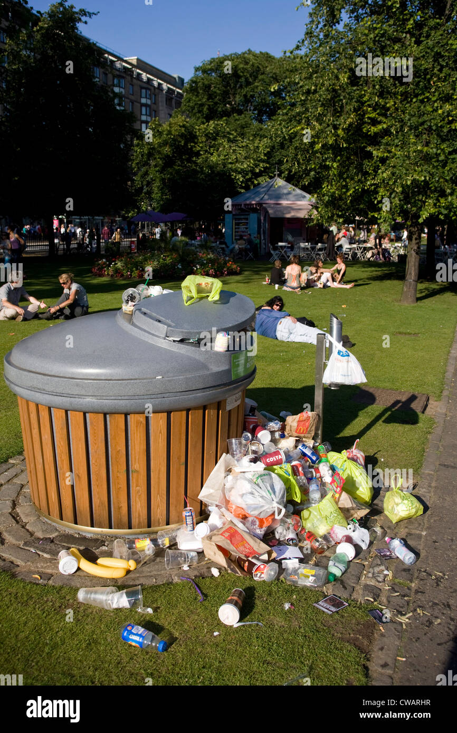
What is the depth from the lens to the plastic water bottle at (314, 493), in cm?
427.3
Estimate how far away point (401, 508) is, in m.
4.26
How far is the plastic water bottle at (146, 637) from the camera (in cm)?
294.7
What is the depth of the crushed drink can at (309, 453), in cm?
466.0
